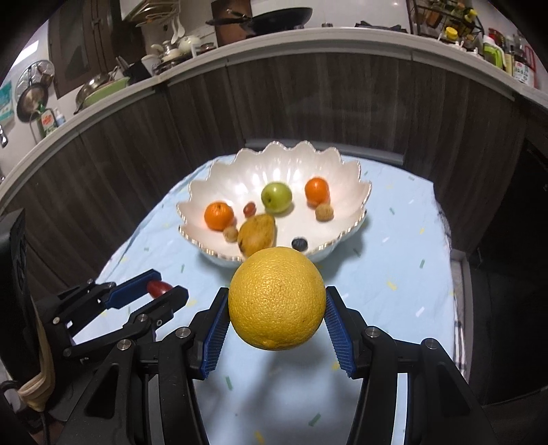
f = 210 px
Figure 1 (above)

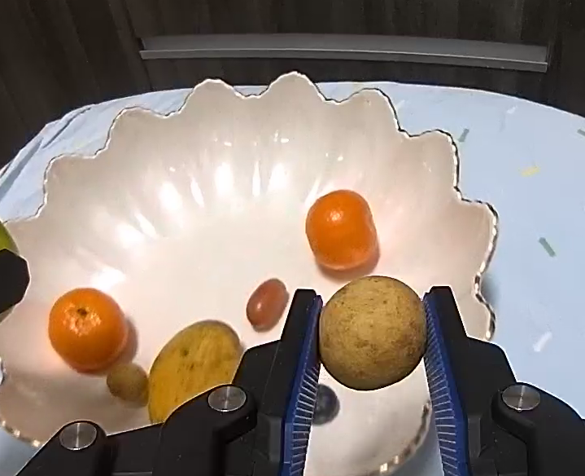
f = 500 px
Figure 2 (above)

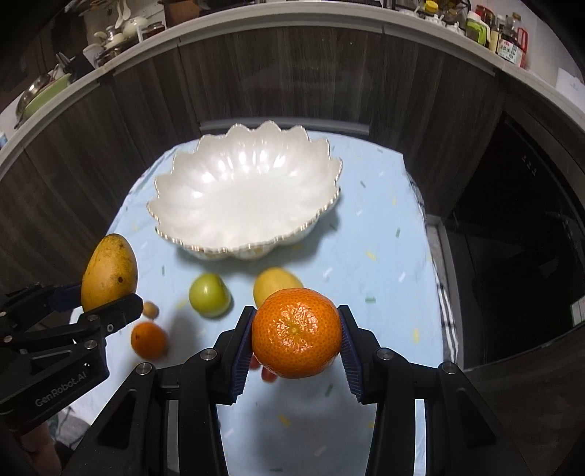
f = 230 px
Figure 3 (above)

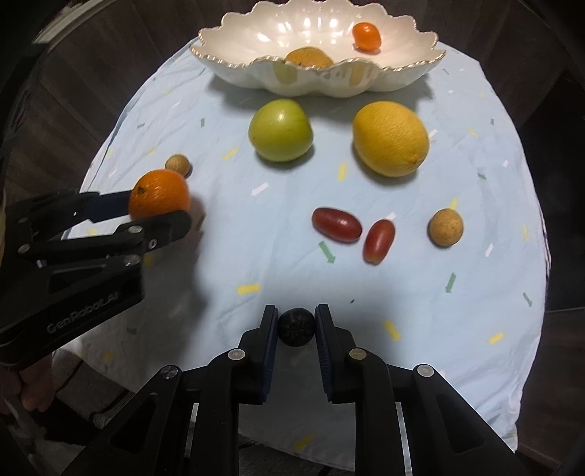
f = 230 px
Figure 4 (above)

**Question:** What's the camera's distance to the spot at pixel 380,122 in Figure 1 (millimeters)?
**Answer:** 505 millimetres

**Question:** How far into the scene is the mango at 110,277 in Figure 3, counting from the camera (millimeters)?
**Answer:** 111 millimetres

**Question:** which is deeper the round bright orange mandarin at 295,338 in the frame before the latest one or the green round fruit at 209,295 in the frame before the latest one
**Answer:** The green round fruit

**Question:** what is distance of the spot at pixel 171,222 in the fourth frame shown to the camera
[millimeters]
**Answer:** 118 millimetres

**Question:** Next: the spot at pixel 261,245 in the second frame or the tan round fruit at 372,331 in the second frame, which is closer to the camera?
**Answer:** The tan round fruit at 372,331 in the second frame

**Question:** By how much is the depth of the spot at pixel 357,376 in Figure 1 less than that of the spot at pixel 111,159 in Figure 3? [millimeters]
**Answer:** 571 millimetres

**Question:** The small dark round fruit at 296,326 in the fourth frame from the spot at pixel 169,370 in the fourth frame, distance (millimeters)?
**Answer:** 66 millimetres

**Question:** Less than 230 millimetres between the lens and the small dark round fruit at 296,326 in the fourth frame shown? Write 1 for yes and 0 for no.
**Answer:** 1

